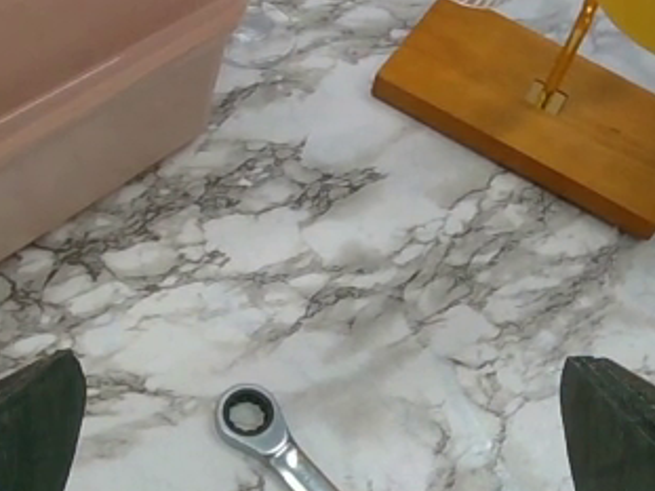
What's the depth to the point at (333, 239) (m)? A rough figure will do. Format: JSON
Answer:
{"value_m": 0.50}
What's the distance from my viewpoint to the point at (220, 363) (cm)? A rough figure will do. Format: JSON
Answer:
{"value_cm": 44}
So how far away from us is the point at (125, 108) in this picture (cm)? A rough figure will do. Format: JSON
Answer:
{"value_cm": 42}
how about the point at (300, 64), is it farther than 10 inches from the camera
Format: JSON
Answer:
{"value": true}
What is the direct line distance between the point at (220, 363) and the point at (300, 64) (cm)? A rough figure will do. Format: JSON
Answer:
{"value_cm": 24}
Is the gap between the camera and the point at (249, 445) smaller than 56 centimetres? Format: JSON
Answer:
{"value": true}
